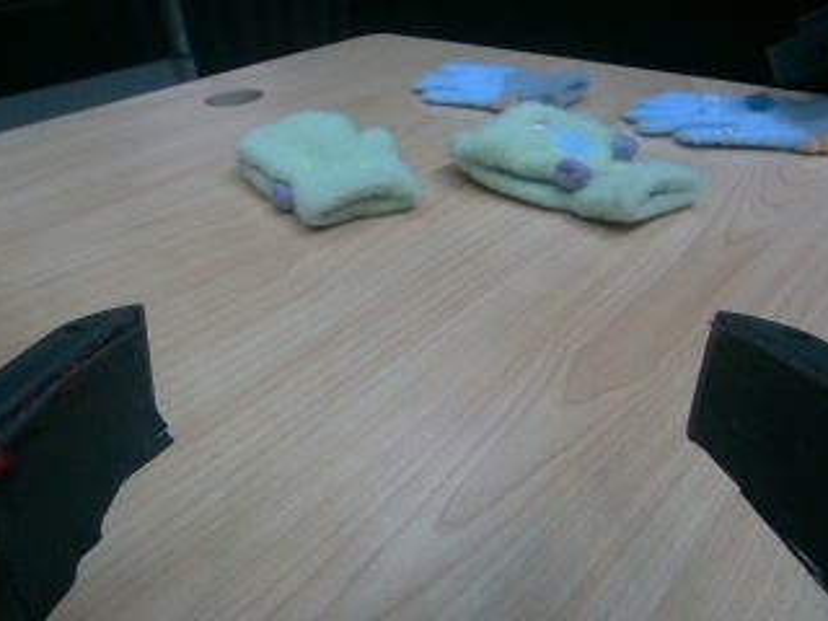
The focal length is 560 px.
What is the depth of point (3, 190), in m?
0.345
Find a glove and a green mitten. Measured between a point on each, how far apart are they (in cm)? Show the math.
Glove: pixel (490, 86), depth ≈ 41.8 cm
Green mitten: pixel (327, 172), depth ≈ 28.4 cm
Offset across the image ≈ 14.8 cm
Depth offset = 41.8 - 28.4 = 13.4 cm
Total distance = √(offset across the image² + depth offset²) = √(14.8² + 13.4²) = 20.0 cm
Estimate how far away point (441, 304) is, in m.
0.219
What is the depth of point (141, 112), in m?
0.463
